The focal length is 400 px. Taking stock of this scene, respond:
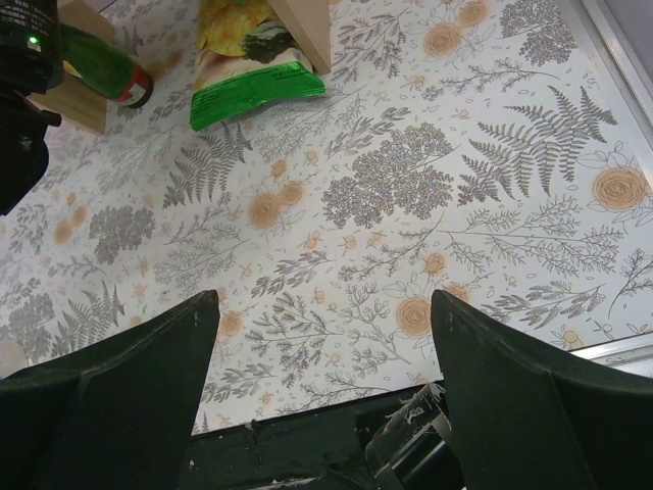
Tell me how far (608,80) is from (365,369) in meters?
0.361

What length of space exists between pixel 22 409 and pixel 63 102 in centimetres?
65.5

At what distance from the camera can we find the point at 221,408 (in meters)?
0.466

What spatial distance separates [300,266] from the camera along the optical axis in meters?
0.458

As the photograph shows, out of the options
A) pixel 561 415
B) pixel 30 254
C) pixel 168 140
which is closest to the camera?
pixel 561 415

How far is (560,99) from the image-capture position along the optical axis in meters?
0.383

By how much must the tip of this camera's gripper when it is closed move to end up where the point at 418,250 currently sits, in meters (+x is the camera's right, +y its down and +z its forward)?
(0.095, -0.018, 0.262)

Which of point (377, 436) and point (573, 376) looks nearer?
point (573, 376)

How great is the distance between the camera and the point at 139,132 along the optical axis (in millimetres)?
597

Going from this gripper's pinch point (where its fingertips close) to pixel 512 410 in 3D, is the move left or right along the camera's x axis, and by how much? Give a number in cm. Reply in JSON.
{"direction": "right", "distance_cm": 4.0}

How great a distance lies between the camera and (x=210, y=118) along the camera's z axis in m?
0.502

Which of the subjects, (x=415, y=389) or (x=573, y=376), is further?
(x=415, y=389)

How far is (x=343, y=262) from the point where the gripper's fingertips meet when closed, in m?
0.291

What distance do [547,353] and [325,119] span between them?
0.431 meters

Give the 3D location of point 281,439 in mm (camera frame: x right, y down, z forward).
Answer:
(-50, 207, 434)

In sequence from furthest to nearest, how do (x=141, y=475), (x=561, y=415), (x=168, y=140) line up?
(x=168, y=140) > (x=141, y=475) > (x=561, y=415)

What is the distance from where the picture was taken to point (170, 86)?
1.926 ft

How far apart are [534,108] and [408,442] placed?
1.085 feet

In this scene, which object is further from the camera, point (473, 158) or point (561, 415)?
point (473, 158)

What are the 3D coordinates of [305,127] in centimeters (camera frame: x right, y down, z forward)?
(-2.6, -14.9, 48.7)

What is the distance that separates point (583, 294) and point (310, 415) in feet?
0.950

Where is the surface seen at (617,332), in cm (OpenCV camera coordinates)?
(24.6, 7.0, 33.6)

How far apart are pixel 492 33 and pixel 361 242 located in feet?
0.853

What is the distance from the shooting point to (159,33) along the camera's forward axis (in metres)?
0.617

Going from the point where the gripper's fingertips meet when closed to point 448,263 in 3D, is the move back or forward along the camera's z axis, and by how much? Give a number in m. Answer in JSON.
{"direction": "forward", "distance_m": 0.248}

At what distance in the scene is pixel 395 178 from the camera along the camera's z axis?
433mm

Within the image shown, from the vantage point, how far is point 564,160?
372 mm
